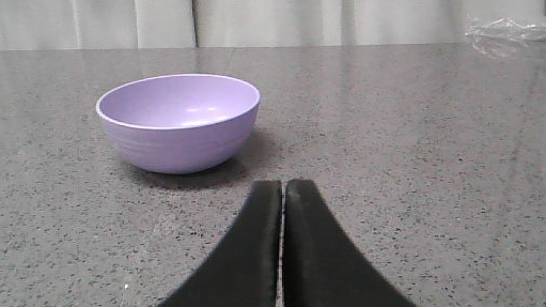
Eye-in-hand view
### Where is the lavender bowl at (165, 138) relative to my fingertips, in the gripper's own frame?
left by 0.083 m, down by 0.100 m and forward by 0.245 m

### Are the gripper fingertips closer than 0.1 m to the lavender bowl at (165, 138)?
nope

